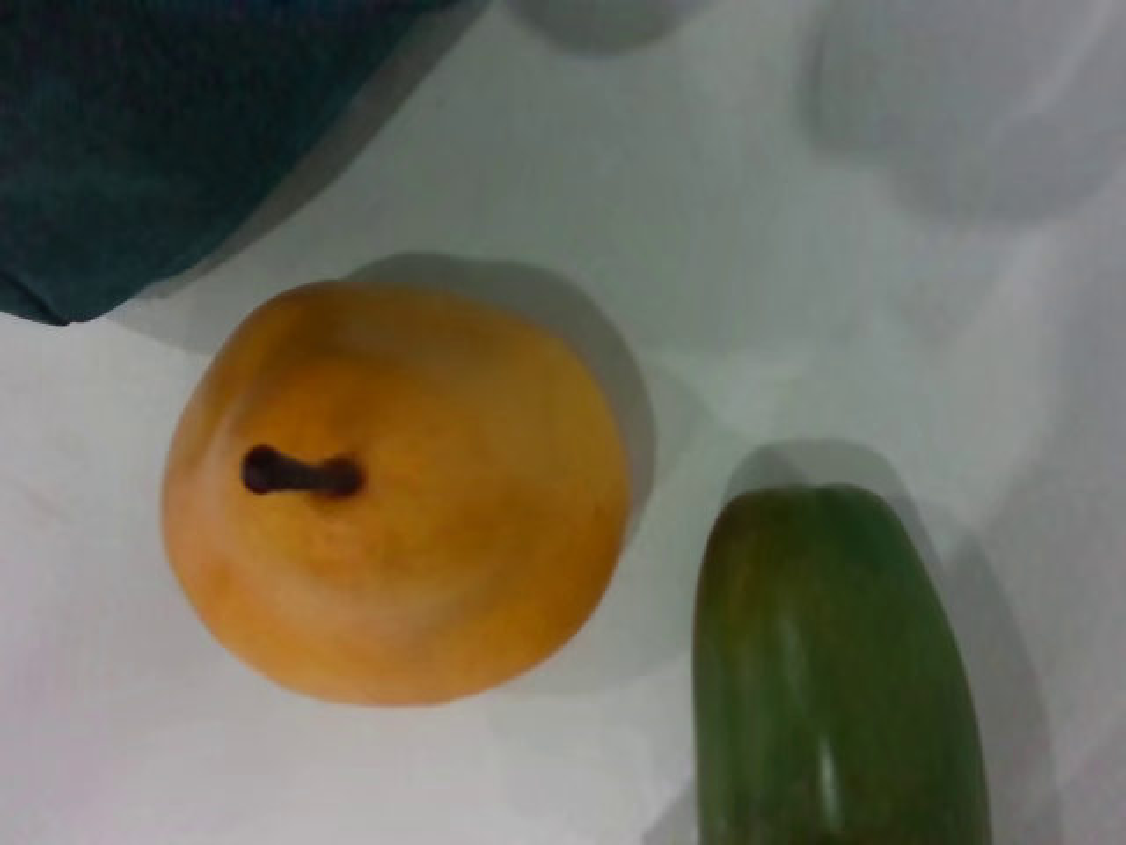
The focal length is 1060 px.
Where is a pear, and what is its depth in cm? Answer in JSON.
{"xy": [396, 495], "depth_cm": 14.5}
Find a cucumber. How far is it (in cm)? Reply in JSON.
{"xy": [836, 676], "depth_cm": 16.4}
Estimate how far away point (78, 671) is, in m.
0.23
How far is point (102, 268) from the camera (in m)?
0.21
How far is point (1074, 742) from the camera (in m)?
0.20
